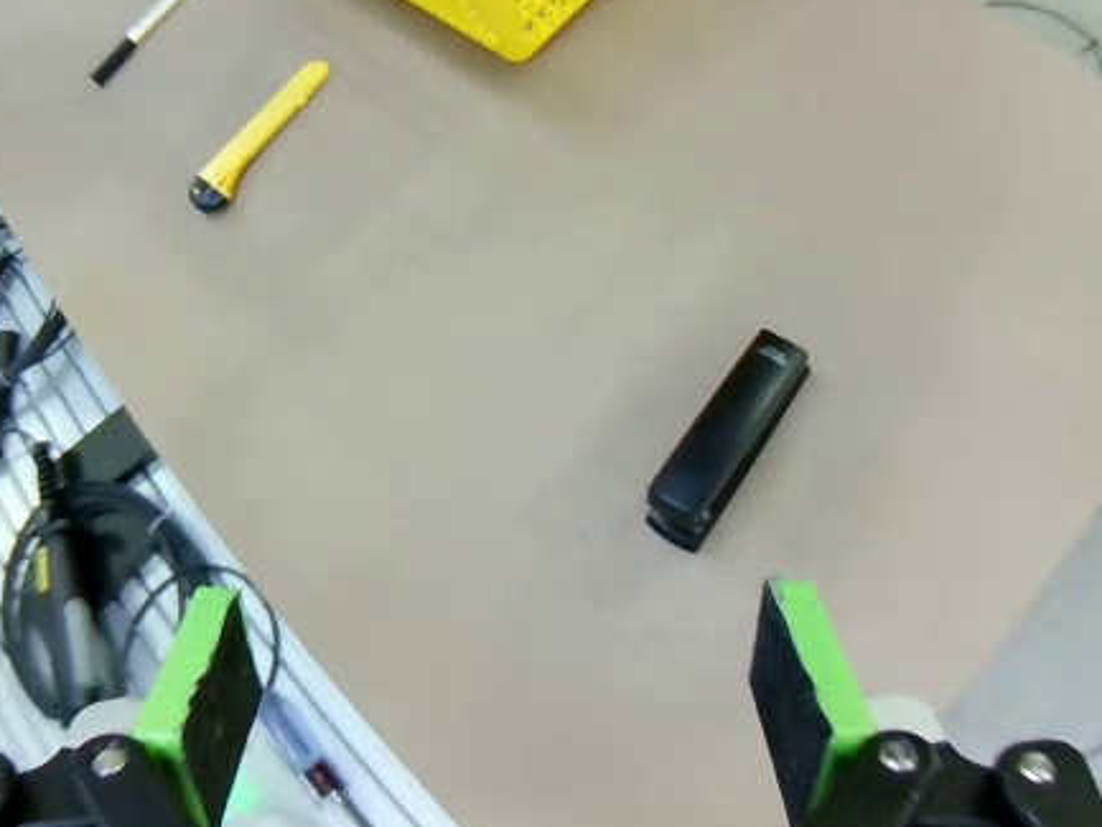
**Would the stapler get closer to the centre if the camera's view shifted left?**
No.

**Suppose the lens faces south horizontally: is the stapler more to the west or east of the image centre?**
West.

